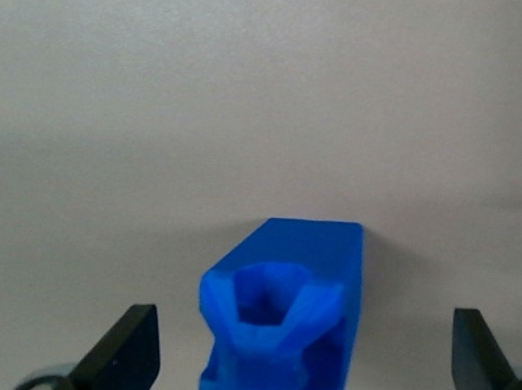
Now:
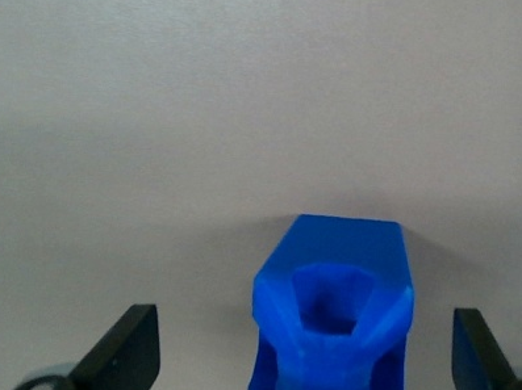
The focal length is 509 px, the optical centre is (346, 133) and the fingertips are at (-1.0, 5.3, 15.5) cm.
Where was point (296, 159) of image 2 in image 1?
[264, 166]
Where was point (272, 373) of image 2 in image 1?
[214, 361]
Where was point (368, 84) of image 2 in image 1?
[327, 94]
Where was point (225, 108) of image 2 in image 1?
[197, 121]
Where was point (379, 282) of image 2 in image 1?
[311, 279]
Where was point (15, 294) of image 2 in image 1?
[16, 298]
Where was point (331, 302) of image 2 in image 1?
[274, 298]
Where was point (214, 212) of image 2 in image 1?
[192, 217]
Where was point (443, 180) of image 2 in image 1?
[401, 182]
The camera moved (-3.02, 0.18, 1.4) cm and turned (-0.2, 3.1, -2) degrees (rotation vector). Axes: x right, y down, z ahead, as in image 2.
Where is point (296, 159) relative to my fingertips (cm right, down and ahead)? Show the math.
Same point in image 1: (264, 166)
Lens distortion: small
Without the rotation = (264, 166) rotated by (0.2, -3.1, 2) degrees = (234, 161)
Disparity in x = 234 - 296 = -62 px
Pixels from centre = 234 - 346 = -112 px
Depth = (focal length * move right - pixels from centre * move ahead) / disparity = (509 * (-3.02) - (-112) * 1.4) / (-62) = (-1537.18 - (-156.8)) / (-62) = -1380.38 / (-62) = 22.3 cm
Right of the camera = (x - centre x) * depth / focal length = (296 - 346) * 22.3 / 509 = -2.2 cm
Down from the camera = (y - centre y) * depth / focal length = (159 - 133) * 22.3 / 509 = 1.1 cm
From the fingertips = (right, down, depth) - fingertips = (-2.2, 1.1, 22.3) - (-1.0, 5.3, 15.5) = (-1.2, -4.2, 6.8) cm
Would the fingertips close on that exact spot? no
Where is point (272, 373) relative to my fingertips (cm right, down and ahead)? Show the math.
Same point in image 1: (214, 361)
Lens distortion: small
Without the rotation = (214, 361) rotated by (0.2, -3.1, 2) degrees = (176, 357)
Disparity in x = 176 - 272 = -96 px
Pixels from centre = 176 - 346 = -170 px
Depth = (focal length * move right - pixels from centre * move ahead) / disparity = (509 * (-3.02) - (-170) * 1.4) / (-96) = (-1537.18 - (-238)) / (-96) = -1299.18 / (-96) = 13.5 cm
Right of the camera = (x - centre x) * depth / focal length = (272 - 346) * 13.5 / 509 = -2.0 cm
Down from the camera = (y - centre y) * depth / focal length = (373 - 133) * 13.5 / 509 = 6.4 cm
From the fingertips = (right, down, depth) - fingertips = (-2.0, 6.4, 13.5) - (-1.0, 5.3, 15.5) = (-1.0, 1.1, -2.0) cm
Would the fingertips close on that exact spot? yes
